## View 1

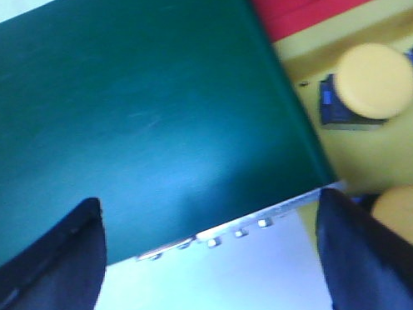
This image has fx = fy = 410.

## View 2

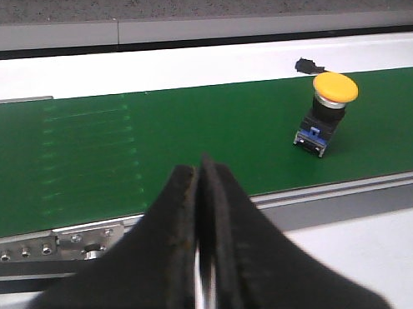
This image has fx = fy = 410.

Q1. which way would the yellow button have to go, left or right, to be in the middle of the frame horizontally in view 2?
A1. left

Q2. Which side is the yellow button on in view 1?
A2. right

